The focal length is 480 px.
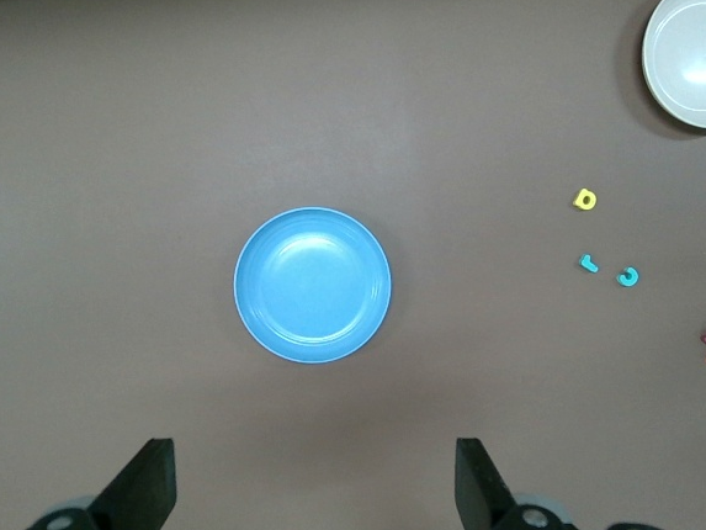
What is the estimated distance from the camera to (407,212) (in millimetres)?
627

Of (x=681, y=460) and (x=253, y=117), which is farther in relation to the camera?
(x=681, y=460)

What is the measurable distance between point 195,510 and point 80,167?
1.571 ft

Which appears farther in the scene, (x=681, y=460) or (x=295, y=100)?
(x=681, y=460)

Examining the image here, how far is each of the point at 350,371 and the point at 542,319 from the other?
267mm

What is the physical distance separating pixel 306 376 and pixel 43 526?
0.539m

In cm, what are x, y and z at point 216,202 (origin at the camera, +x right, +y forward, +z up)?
(-17.7, 61.5, 8.0)

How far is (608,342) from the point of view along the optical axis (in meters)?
0.648

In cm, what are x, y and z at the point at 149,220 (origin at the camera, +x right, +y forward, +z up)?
(-26.3, 61.2, 5.8)

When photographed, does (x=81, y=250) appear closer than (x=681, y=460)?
Yes

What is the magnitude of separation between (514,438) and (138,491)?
620mm

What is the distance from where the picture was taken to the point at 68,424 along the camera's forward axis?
62.1cm

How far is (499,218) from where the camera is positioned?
63.3cm

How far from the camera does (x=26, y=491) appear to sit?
623 mm

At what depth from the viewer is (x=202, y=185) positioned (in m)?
0.613

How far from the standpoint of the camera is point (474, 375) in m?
0.642

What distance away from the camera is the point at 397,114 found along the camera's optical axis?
2.033 feet

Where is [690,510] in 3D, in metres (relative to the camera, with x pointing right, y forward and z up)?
(0.472, 0.666, -0.344)

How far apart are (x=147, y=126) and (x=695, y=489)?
0.891 m

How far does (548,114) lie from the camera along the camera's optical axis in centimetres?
62.8

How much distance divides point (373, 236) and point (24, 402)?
51.1 centimetres
